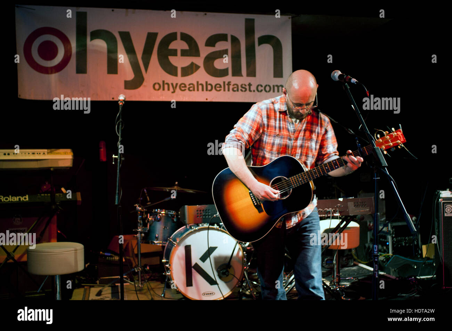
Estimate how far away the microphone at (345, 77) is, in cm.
262.5
